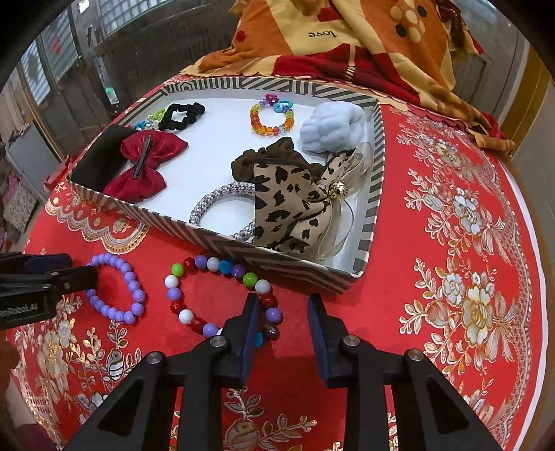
The pale blue scrunchie at 331,127 — depth?
0.149 metres
depth from camera for the leopard-print bow at 288,205
0.102 metres
distance from camera to the red bow at 142,167?
0.167 metres
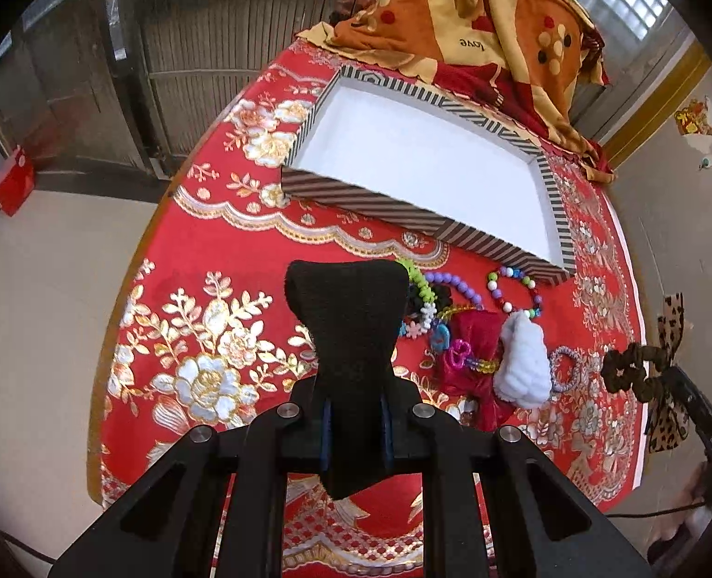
The white fluffy scrunchie at 523,362 — depth?
0.191 metres
depth from camera for the red bow at 472,353
0.207 metres
distance from camera to the surface at 477,259?
0.269 metres
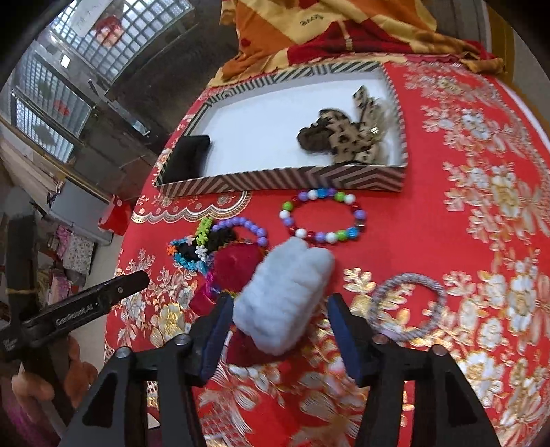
The white fluffy scrunchie at 285,292 — depth?
0.133 metres
depth from camera for the surface at 211,217
0.247 metres
distance from camera to the surface at 175,264?
0.246 metres
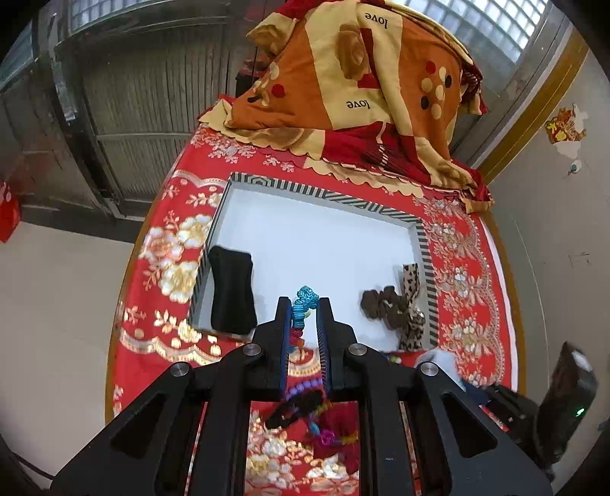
The surface at 236,126 — depth?
0.416 metres
depth from camera for the white-floored tray at 323,195
0.359 metres
distance from camera to the round table at 125,290?
0.238 metres
